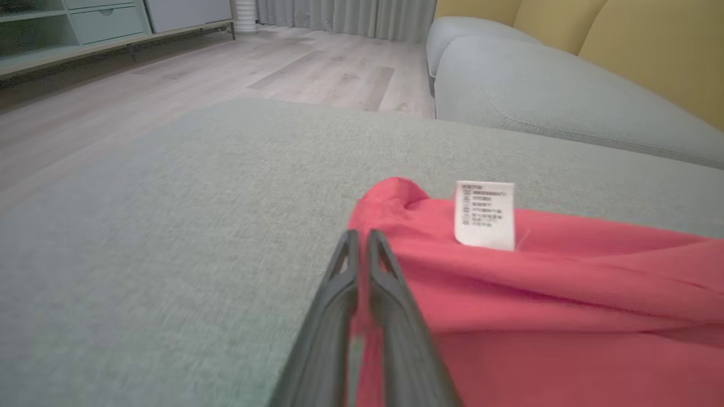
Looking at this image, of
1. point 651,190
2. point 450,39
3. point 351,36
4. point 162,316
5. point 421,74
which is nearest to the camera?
point 162,316

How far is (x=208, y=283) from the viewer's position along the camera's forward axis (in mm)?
137

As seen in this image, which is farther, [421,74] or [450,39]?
[421,74]

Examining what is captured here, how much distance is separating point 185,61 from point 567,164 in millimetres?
2195

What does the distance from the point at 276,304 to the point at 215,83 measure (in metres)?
1.680

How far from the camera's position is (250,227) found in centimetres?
16.6

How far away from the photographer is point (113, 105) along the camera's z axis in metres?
1.151

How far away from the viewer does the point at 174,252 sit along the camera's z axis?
150mm

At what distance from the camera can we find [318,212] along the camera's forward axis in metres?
0.178

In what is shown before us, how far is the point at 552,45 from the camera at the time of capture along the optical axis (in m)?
1.427

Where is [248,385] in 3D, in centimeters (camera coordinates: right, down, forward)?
(-4.4, 6.6, 10.5)

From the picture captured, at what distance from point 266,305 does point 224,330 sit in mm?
20

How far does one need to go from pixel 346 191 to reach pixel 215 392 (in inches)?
5.26

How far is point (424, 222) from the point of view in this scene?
15.6cm

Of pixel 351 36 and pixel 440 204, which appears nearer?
pixel 440 204

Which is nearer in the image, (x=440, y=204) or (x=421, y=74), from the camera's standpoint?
(x=440, y=204)

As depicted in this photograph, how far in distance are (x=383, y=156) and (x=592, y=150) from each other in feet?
0.794

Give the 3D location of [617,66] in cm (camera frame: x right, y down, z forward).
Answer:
(94.2, -54.9, 97.0)

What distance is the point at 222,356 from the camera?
11.2 centimetres

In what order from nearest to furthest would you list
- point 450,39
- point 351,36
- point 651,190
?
1. point 651,190
2. point 450,39
3. point 351,36

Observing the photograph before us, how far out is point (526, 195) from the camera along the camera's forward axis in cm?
20.4

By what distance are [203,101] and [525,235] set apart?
1.473 metres

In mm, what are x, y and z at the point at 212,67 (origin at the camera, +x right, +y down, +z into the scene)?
(-922, -914, 1676)
